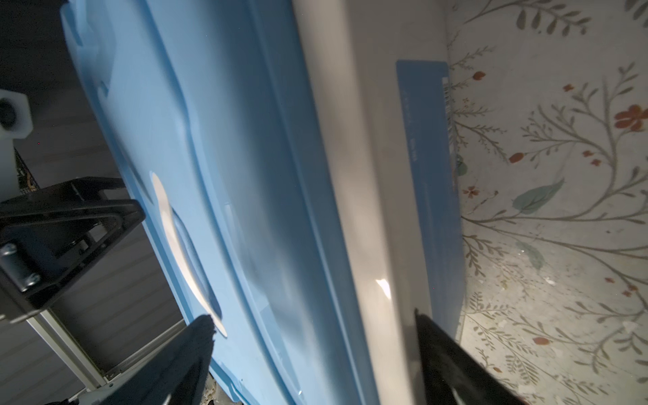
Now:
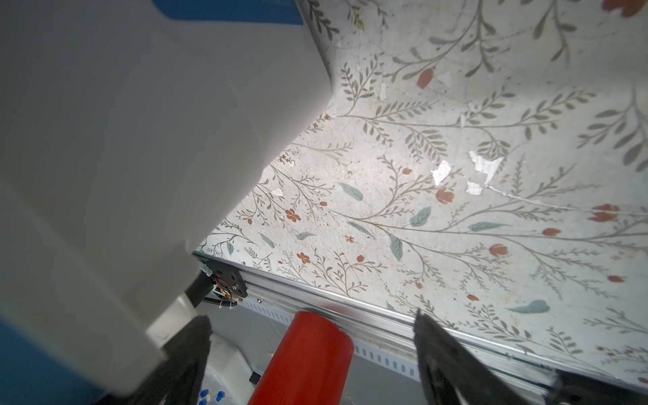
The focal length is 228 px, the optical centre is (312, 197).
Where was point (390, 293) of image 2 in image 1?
out of view
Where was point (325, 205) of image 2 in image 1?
hidden
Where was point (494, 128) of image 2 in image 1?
[585, 399]
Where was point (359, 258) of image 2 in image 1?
hidden
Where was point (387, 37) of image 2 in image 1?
[522, 304]
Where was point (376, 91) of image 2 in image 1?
[496, 319]
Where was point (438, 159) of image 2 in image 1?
[528, 382]
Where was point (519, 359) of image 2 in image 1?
out of view
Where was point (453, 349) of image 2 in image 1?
on the gripper
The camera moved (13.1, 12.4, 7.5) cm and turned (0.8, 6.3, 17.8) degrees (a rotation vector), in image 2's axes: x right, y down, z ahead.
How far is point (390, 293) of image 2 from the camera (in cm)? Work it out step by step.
In image 1: out of view, so can't triangulate
Estimated depth ~ 25.1 cm
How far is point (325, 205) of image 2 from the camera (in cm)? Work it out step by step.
In image 1: hidden, so can't triangulate
Estimated depth ~ 23.1 cm
